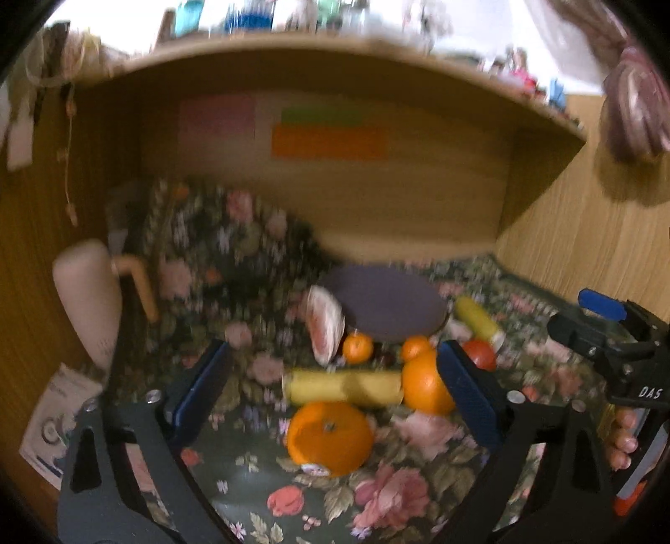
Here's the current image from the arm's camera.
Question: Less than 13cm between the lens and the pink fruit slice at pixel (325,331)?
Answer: nope

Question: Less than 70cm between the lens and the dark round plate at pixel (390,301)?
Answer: yep

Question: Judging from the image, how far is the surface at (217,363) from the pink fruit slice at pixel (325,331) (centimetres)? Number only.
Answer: 19.4

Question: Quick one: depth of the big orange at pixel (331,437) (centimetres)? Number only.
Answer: 14.4

